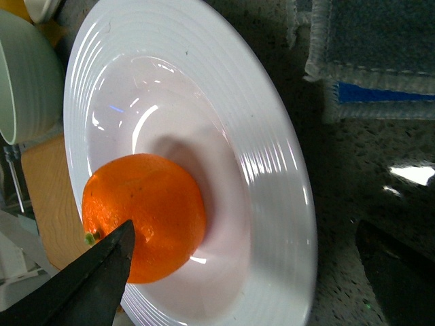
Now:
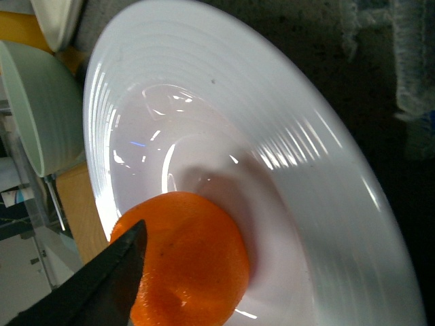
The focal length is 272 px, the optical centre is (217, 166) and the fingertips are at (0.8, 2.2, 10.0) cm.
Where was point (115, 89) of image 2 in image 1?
[100, 59]
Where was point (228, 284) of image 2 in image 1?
[186, 228]
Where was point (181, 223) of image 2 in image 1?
[150, 174]
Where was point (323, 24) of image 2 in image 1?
[274, 20]
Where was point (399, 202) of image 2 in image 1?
[319, 158]
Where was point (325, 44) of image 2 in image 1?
[275, 36]
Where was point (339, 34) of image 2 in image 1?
[285, 28]
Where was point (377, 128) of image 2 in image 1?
[307, 101]
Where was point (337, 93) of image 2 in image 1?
[281, 74]
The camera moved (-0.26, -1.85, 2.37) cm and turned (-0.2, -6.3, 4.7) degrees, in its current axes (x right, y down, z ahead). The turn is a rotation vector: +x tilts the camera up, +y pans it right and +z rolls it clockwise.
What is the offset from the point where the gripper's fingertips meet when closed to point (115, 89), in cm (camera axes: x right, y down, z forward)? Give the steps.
Match in image 1: (100, 59)
Lens distortion: small, but the point shifts too little to triangulate reliably
Depth by eye ≈ 14.2 cm
Right of the camera = (x - centre x) * depth / focal length = (115 - 217) * 14.2 / 272 = -5.3 cm
Down from the camera = (y - centre y) * depth / focal length = (89 - 166) * 14.2 / 272 = -4.0 cm
Offset = (right, down, depth) - fingertips = (-5.3, -4.0, 14.2) - (0.8, 2.2, 10.0) = (-6.1, -6.2, 4.2) cm
If I closed now, would that point be between the fingertips? no
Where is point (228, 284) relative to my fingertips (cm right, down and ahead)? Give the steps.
Match in image 1: (186, 228)
Lens distortion: small
Without the rotation = (186, 228) rotated by (0.2, 6.3, -4.7) degrees = (221, 228)
Parallax in y = 228 - 284 = -56 px
Pixels from centre = 228 - 166 = 62 px
Depth = (focal length * move down - pixels from centre * move ahead) / parallax = (272 * (-1.85) - 62 * 2.37) / (-56) = (-503.2 - 146.94) / (-56) = -650.14 / (-56) = 11.6 cm
Right of the camera = (x - centre x) * depth / focal length = (228 - 217) * 11.6 / 272 = 0.5 cm
Down from the camera = (y - centre y) * depth / focal length = (284 - 166) * 11.6 / 272 = 5.0 cm
Offset = (right, down, depth) - fingertips = (0.5, 5.0, 11.6) - (0.8, 2.2, 10.0) = (-0.3, 2.8, 1.6) cm
If I closed now, would that point be between the fingertips? no
